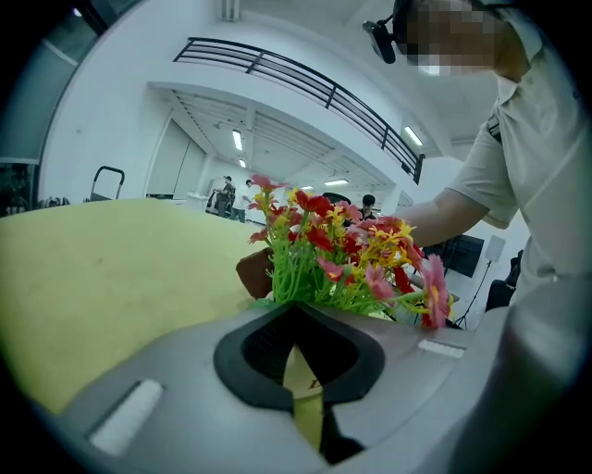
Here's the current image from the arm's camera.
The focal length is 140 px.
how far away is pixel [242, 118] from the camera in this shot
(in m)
2.484 m
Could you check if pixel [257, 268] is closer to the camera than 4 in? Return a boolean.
false
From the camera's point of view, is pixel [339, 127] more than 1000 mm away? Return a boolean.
true
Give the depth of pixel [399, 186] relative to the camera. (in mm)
2730 mm
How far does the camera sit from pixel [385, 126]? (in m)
2.423 m
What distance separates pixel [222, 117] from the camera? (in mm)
2500 mm
